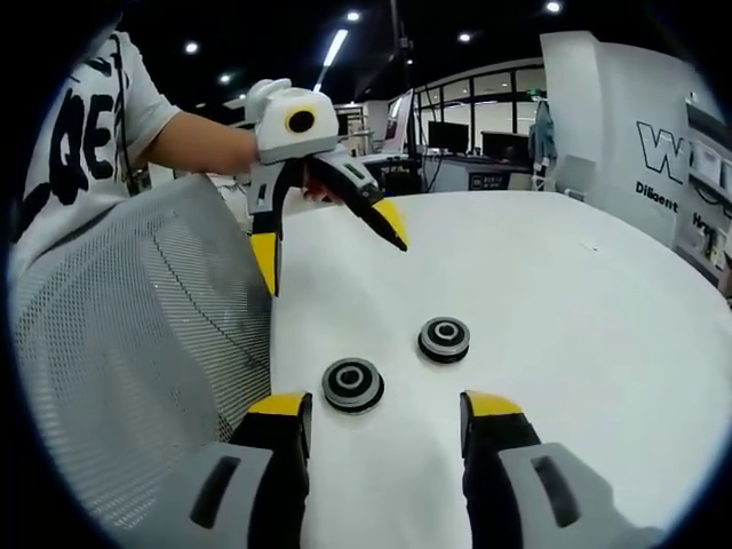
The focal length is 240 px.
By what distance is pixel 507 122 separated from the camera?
2.706 meters

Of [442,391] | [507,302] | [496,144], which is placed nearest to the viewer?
[442,391]

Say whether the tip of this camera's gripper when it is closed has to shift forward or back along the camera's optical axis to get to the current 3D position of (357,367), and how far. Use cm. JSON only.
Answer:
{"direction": "forward", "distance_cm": 4.4}

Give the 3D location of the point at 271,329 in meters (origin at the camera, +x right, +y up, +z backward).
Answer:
(-0.111, -0.053, -0.238)

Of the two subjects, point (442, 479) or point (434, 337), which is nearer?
point (442, 479)

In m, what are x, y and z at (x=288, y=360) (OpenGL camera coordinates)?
(-0.079, -0.072, -0.200)

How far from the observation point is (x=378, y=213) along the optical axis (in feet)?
0.646

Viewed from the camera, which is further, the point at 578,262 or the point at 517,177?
the point at 517,177

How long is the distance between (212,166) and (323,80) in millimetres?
4535

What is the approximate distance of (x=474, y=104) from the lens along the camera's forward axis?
3.078m

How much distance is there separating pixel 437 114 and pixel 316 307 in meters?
4.923

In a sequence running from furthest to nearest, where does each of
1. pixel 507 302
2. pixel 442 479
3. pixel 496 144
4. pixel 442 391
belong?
pixel 496 144, pixel 507 302, pixel 442 391, pixel 442 479

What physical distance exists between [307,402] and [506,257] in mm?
345

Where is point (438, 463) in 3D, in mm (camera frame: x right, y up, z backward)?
(39, -115, -117)

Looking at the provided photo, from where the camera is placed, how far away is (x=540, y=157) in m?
1.693

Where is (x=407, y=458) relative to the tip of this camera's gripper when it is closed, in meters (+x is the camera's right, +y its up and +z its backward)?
(0.016, -0.051, 0.002)

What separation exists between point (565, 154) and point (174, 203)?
8.660 ft

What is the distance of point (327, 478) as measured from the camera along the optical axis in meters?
0.112

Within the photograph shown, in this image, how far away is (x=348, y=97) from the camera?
12.453 feet

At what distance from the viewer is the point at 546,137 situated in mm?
1550

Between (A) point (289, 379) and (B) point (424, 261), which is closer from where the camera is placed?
(A) point (289, 379)

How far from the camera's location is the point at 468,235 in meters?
0.416

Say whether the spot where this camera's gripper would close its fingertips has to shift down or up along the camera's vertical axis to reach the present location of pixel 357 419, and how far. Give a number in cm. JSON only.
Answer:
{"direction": "down", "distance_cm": 3.6}

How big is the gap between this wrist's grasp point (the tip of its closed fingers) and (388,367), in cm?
6.5

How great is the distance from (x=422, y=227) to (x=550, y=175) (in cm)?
226.4

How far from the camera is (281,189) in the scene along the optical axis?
217mm

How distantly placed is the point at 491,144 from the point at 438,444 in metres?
3.366
